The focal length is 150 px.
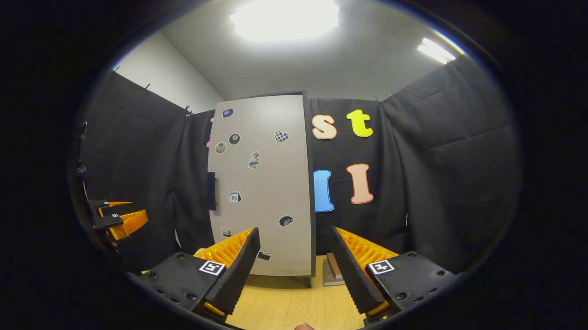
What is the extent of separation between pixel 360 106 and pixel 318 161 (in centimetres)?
68.9

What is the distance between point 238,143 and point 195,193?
1.979ft

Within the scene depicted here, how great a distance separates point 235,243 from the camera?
106mm

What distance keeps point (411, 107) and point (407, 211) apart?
2.647 feet

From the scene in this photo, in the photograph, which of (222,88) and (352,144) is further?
(222,88)

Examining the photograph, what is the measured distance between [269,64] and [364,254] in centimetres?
222.6

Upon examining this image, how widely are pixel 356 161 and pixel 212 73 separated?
7.499 feet

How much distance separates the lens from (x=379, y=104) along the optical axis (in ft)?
3.48

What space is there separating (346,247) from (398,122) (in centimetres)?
113.3

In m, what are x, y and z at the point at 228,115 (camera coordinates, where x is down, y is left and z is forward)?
(-0.190, 0.223, 0.440)

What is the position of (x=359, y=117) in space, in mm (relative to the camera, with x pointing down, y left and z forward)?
(-445, -532, 1075)

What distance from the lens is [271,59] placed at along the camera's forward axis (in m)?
1.46

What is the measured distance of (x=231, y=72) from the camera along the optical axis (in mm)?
1612

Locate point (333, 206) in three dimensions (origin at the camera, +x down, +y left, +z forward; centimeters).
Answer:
(31.5, -26.3, 91.9)

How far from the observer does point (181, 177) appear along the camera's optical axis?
769mm

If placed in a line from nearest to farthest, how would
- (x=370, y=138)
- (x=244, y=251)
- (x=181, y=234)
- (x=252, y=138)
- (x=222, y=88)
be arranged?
(x=244, y=251)
(x=252, y=138)
(x=181, y=234)
(x=370, y=138)
(x=222, y=88)

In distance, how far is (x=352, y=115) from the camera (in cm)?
108.7

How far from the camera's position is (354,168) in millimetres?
975

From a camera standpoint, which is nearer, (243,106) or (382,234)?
(243,106)

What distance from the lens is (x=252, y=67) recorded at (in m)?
1.57

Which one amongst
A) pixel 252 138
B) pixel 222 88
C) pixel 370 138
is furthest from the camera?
pixel 222 88

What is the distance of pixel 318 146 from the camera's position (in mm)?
1038
